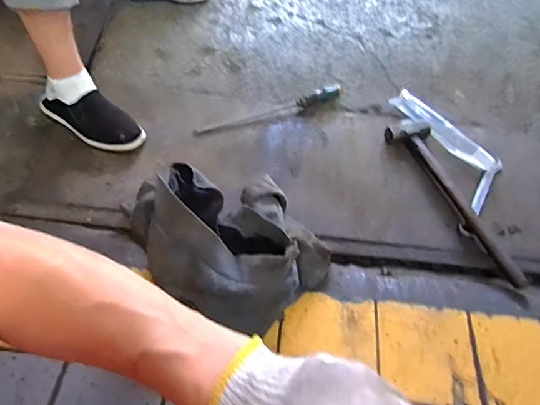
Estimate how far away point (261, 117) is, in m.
0.97
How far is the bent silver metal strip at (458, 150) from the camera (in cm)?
95.6
